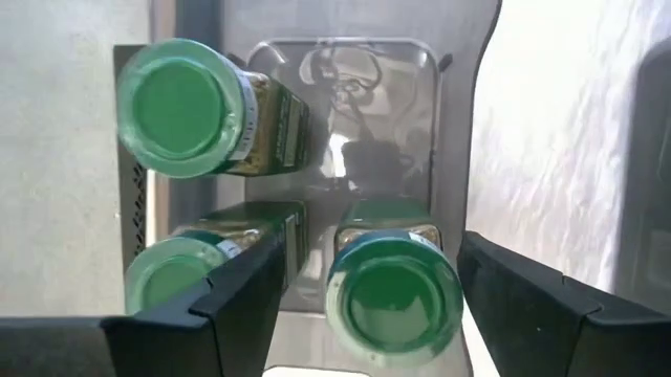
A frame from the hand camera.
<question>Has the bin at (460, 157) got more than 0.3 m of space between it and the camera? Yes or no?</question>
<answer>No</answer>
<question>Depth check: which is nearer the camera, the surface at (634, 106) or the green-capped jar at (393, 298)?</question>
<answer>green-capped jar at (393, 298)</answer>
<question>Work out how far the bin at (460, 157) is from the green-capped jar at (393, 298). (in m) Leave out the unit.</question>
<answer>0.133</answer>
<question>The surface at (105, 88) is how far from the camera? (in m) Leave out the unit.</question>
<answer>0.224</answer>
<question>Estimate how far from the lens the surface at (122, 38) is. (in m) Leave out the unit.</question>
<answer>0.218</answer>
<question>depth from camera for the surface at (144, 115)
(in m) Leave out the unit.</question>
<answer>0.101</answer>
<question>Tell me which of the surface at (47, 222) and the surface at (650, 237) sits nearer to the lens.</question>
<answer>surface at (650, 237)</answer>
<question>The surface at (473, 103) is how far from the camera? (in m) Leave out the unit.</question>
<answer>0.202</answer>
